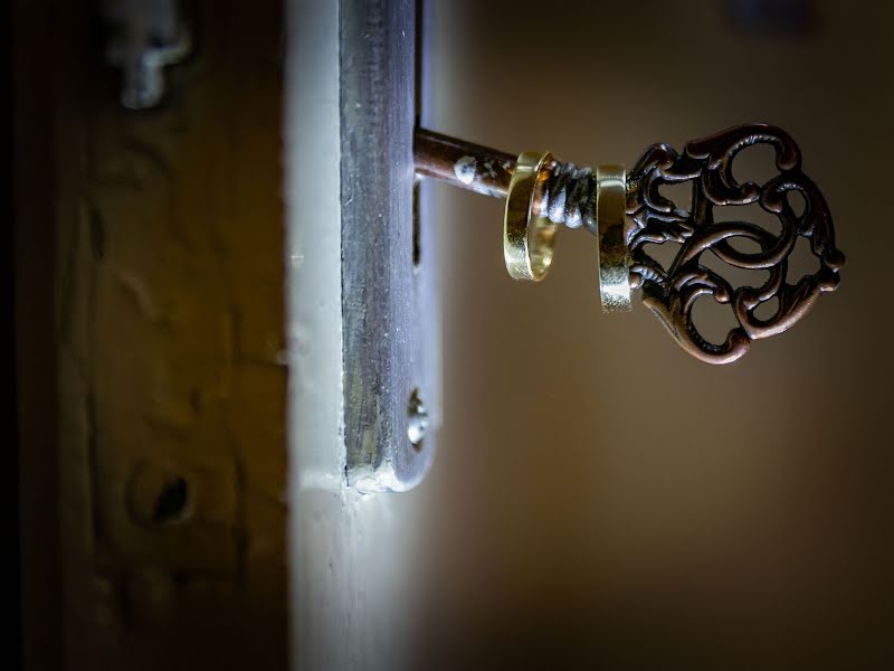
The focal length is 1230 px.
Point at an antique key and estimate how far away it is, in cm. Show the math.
Location: (658, 224)
Opposite edges: (417, 170), (839, 267)
Apparent span = √((839 - 417)² + (267 - 170)²) = 433 px
Physical span ≈ 6.2 cm
Distance from the camera = focal length × physical span / apparent span = 1230 × 6.2 / 433 = 17.6 cm
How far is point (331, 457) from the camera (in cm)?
18.9
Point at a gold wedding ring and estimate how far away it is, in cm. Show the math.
Location: (612, 238)
Opposite edges: (609, 166), (616, 311)
Apparent span = √((616 - 609)² + (311 - 166)²) = 145 px
Physical span ≈ 2.1 cm
Distance from the camera = focal length × physical span / apparent span = 1230 × 2.1 / 145 = 17.8 cm
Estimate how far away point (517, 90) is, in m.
0.23
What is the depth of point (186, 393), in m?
0.18
